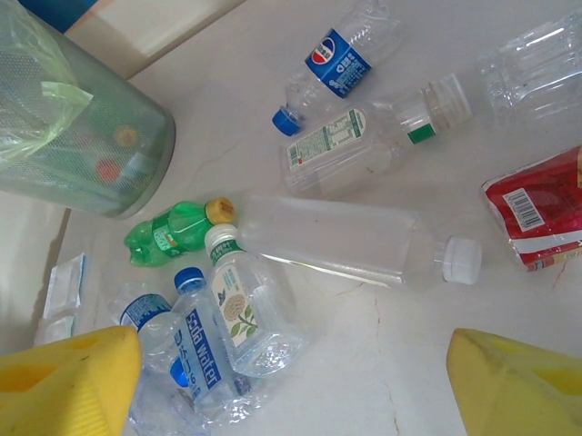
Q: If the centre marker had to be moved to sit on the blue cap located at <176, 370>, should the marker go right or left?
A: left
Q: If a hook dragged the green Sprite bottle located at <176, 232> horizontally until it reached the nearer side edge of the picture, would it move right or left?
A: left
